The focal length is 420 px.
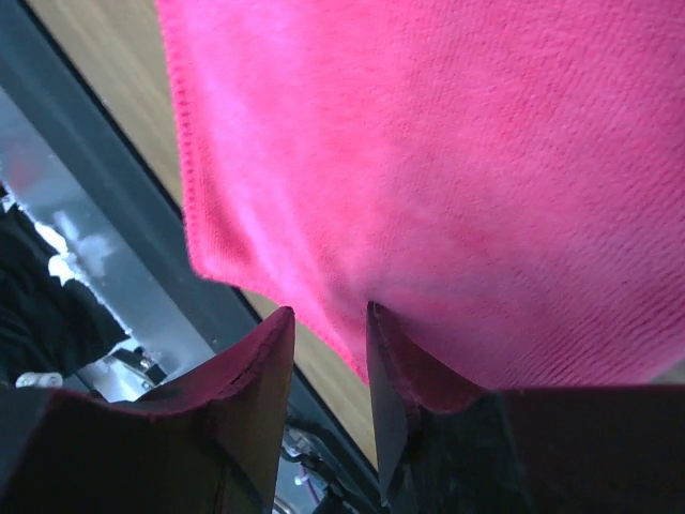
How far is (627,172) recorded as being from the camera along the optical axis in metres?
0.075

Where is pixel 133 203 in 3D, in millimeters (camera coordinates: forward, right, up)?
(266, -134, 36)

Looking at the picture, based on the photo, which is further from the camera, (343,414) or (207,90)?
(343,414)

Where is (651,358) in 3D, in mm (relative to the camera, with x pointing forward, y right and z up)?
(92, 68, -22)

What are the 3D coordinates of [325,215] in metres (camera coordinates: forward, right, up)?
(0.136, -0.006, 0.014)

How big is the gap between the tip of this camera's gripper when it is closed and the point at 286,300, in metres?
0.042

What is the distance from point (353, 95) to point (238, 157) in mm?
57

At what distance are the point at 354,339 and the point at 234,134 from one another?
0.295ft

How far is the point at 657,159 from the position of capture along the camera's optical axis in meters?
0.070

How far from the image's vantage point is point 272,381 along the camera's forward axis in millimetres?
101

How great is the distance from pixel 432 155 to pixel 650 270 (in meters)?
0.050

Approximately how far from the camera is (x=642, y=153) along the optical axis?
0.071m

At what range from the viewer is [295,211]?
144 mm

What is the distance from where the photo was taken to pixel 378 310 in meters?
0.137

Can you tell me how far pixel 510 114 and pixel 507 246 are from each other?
3.2 centimetres

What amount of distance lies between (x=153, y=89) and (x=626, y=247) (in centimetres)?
16.8

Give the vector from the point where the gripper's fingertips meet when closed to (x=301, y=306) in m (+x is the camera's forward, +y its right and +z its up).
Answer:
(0.032, -0.013, -0.001)

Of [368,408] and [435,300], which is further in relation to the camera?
[368,408]

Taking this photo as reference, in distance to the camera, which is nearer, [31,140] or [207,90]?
[207,90]

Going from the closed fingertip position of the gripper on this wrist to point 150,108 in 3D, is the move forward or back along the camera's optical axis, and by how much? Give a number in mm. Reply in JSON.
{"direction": "forward", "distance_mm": 29}

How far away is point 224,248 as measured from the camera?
6.98 inches

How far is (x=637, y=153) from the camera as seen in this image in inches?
2.83

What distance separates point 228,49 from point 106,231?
11.68 inches

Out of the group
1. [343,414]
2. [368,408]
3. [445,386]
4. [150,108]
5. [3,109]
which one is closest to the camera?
[445,386]

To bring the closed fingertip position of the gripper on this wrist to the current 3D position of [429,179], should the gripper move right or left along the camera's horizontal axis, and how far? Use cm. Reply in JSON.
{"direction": "right", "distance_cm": 2.6}

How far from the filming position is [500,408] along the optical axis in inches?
1.29

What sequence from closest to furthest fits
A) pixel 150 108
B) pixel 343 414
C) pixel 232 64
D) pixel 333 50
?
pixel 333 50 → pixel 232 64 → pixel 150 108 → pixel 343 414
